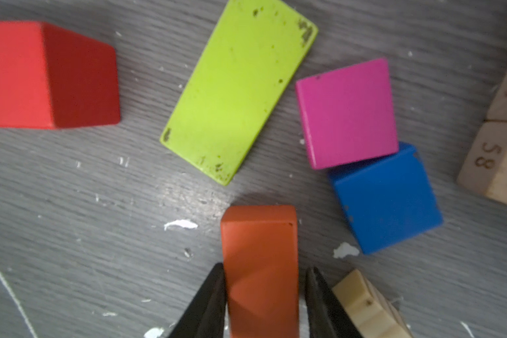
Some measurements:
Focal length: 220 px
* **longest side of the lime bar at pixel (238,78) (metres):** 0.06
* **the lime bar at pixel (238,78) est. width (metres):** 0.03
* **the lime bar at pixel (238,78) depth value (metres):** 0.08
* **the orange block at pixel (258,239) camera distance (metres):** 0.08
